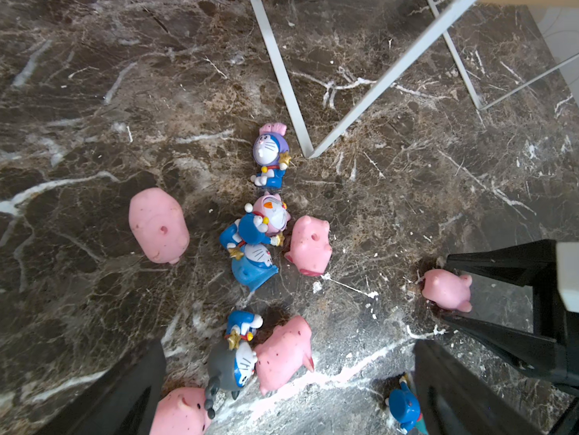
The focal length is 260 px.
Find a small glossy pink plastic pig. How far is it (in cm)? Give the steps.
Location: (447, 287)
Endpoints: (445, 309), (450, 272)
Apparent size = √((450 - 445)² + (309 - 272)²) = 37 px
Real size ≈ 3.3 cm
Depth = focal length × real size / apparent size = 260 × 3.3 / 37 = 23.2 cm
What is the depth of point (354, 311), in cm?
22.6
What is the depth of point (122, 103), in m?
0.20
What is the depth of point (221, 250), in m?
0.20
